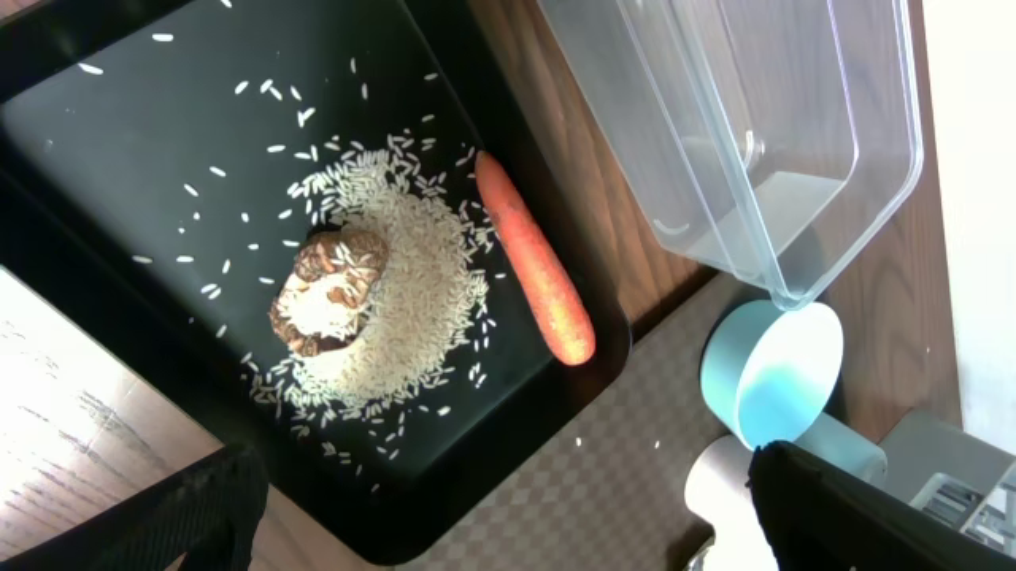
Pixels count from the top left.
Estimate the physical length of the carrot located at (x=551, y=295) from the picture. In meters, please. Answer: 0.130 m.
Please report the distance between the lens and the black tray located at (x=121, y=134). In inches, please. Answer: 7.8 in.
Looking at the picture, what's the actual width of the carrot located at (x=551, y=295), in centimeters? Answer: 2.2 cm.
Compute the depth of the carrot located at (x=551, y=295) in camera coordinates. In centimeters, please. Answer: 28.7 cm.
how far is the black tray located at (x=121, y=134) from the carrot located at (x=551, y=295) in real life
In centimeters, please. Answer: 20.5 cm.
